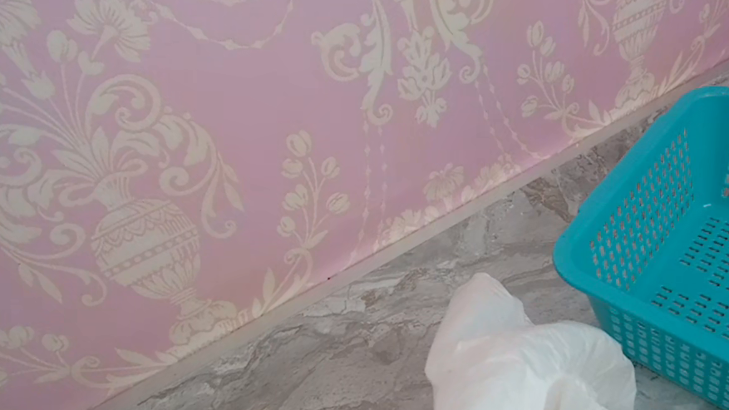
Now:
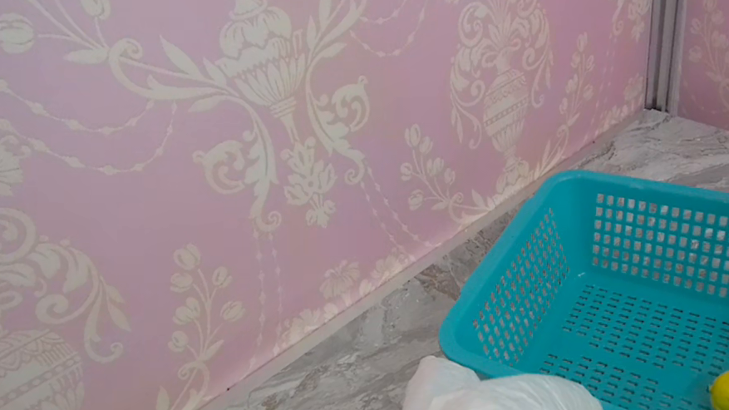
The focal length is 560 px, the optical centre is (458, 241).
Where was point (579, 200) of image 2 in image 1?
[719, 122]
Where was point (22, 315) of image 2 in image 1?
[147, 184]
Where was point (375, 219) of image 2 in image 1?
[485, 123]
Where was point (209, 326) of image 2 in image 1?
[315, 215]
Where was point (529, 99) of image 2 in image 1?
[667, 2]
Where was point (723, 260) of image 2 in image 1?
out of view
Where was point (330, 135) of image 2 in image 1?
[449, 26]
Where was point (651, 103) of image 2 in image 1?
out of view
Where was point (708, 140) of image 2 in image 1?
out of view
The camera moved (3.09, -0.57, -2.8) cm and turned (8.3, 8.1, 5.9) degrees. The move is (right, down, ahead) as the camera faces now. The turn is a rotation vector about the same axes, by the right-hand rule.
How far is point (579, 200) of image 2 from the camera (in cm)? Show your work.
Match in image 1: (719, 122)
Lens distortion: small
Corrected for the turn = (719, 122) rotated by (-8.3, -8.1, -5.9) degrees = (615, 188)
Parallax in x = 615 - 579 = 36 px
Pixels from centre = 615 - 458 = 157 px
Depth = (focal length × move right - pixels from centre × move ahead) / parallax = (560 × 3.09 - 157 × (-2.8)) / 36 = (1730.4 - (-439.6)) / 36 = 2170 / 36 = 60.3 cm
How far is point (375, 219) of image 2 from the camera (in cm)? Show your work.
Match in image 1: (485, 123)
Lens distortion: small, but non-square pixels can throw off triangulation
Depth ≈ 66.2 cm
